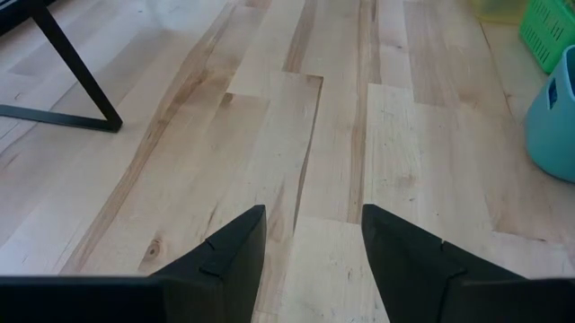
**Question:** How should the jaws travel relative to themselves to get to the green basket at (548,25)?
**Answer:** 0.252 m right, 0.088 m up and 0.229 m forward.

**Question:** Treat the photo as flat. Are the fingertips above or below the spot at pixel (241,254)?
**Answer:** Above.

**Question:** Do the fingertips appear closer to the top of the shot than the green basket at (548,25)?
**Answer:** No.

